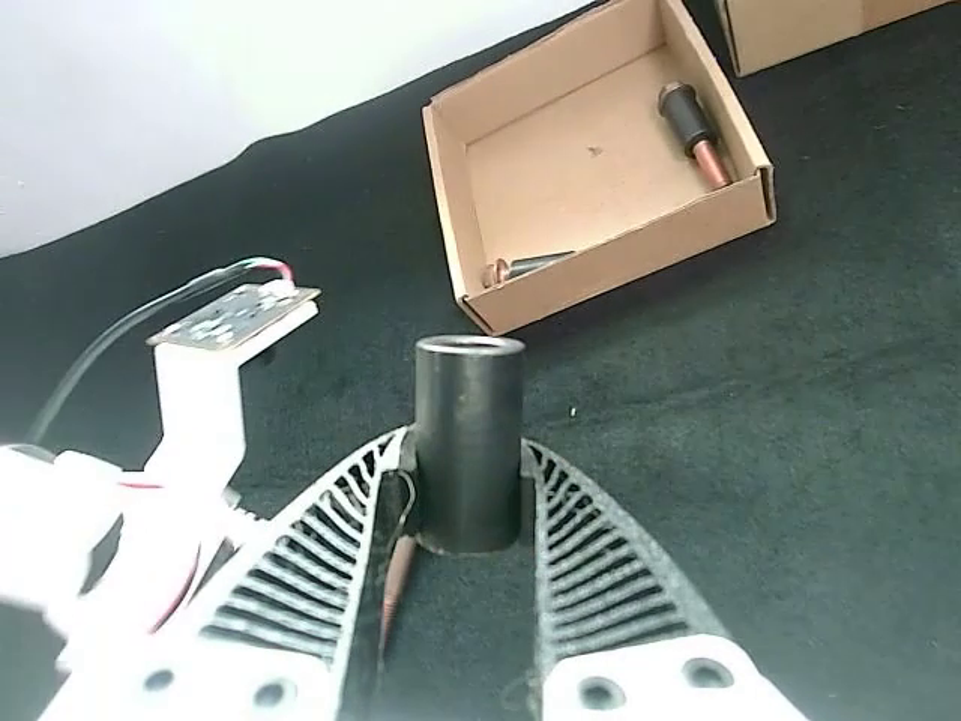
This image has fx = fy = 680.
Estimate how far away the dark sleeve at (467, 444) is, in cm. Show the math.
Actual span ~ 1.9 cm
Edge pixels: (416, 443), (519, 446)
Span in pixels = sqrt((519 - 416)**2 + (446 - 443)**2) = 103 px
Depth = focal length * actual span / span in pixels = 680 * 1.9 / 103 = 12.5 cm
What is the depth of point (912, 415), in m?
0.260
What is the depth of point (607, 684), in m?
0.076
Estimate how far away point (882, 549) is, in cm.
24.5
